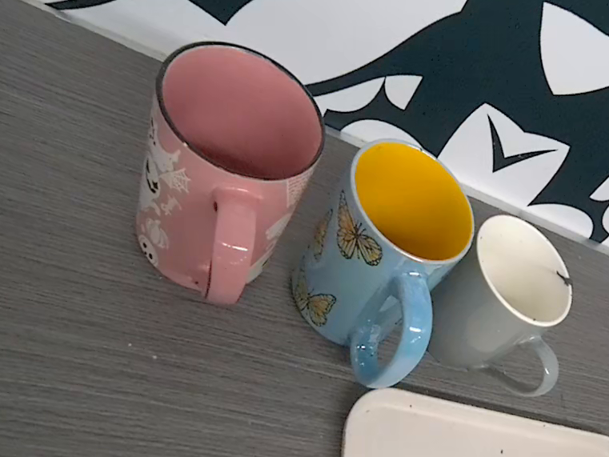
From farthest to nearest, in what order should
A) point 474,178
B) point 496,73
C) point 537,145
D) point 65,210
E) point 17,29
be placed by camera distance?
point 474,178, point 537,145, point 496,73, point 17,29, point 65,210

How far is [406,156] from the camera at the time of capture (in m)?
0.338

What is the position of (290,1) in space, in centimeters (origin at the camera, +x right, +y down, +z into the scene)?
(-0.4, -16.2, 45.7)

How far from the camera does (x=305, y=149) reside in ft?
1.077

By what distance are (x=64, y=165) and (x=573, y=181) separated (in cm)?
46.3

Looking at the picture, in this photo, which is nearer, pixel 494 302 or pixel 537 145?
pixel 494 302

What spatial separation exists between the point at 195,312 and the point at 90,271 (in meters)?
0.063

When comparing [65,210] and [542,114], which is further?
[542,114]

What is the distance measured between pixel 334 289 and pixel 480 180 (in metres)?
0.289

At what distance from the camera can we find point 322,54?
48.3 centimetres

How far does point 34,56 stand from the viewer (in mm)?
433

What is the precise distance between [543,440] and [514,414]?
0.100ft

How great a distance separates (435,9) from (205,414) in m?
0.335

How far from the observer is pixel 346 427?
1.102ft

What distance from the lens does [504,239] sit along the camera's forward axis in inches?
14.21

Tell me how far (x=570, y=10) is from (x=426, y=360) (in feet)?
0.952

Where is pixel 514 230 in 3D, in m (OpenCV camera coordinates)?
(0.149, 0.001, 0.361)

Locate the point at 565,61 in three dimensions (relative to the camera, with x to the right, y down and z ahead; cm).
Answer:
(23.1, -13.8, 45.8)

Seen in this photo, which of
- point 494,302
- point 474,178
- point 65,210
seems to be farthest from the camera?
point 474,178

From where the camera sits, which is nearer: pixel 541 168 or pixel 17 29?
pixel 17 29

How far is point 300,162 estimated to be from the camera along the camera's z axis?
0.332m

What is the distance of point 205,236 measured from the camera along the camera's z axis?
0.312m

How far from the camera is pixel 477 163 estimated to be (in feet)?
1.780
